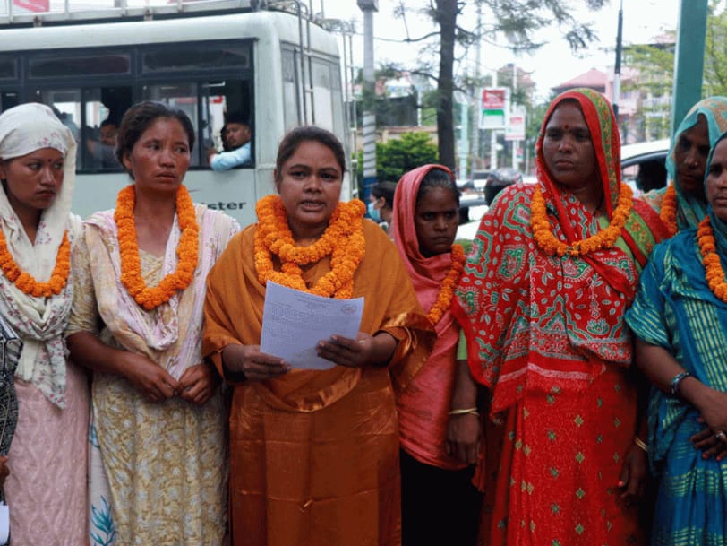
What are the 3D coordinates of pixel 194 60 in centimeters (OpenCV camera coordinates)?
(-178, -224, 927)

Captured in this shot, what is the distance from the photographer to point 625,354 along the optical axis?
2.95 m

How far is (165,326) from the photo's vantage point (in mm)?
2914

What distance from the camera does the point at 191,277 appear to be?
2.94 metres

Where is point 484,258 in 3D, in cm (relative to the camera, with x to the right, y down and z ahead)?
(43, -5, 313)

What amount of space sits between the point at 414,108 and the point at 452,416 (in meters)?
11.9

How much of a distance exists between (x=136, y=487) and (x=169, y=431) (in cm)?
21

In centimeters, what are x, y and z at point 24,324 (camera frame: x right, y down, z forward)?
(-107, 16, 276)

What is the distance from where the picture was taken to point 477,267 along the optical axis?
124 inches

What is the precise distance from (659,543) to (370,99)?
41.1ft

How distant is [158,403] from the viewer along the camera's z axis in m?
2.90

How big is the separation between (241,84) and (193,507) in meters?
6.91

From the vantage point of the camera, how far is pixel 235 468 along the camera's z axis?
9.54ft

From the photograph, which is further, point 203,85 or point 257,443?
point 203,85

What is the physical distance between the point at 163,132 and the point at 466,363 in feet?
4.36

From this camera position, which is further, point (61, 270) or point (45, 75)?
point (45, 75)

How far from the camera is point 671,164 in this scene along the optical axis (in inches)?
133

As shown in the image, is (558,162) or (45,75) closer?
(558,162)

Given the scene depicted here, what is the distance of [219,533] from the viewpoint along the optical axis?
302 centimetres

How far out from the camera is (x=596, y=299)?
2957mm

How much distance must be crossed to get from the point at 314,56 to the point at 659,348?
8.14 meters
